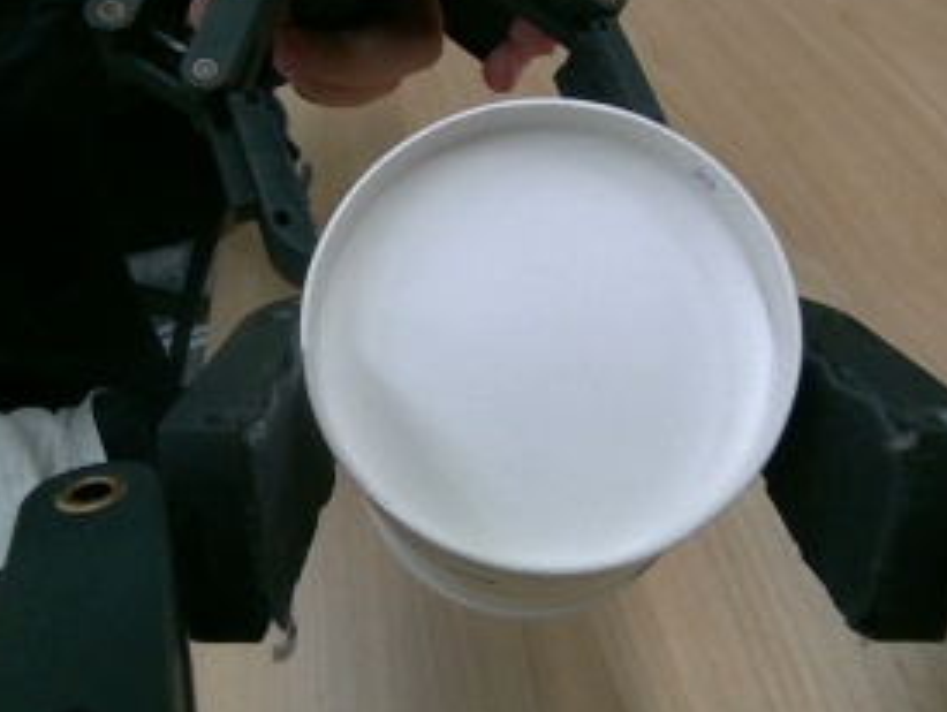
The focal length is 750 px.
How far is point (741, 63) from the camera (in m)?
0.38
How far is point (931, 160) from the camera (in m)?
0.29
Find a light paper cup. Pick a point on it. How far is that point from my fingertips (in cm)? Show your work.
Where the fingertips would meet: at (538, 350), depth ~ 11.2 cm
Light paper cup: at (554, 312), depth ~ 8.2 cm
Ahead = object depth - fingertip depth = 8.2 - 11.2 = -3.0 cm
Right of the fingertips ~ -0.1 cm
Down from the fingertips ~ -0.6 cm
Total distance = sqrt(ahead**2 + right**2 + down**2) = sqrt((-3.0)**2 + (-0.1)**2 + (-0.6)**2) = 3.1 cm
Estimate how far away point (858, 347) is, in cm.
8.3
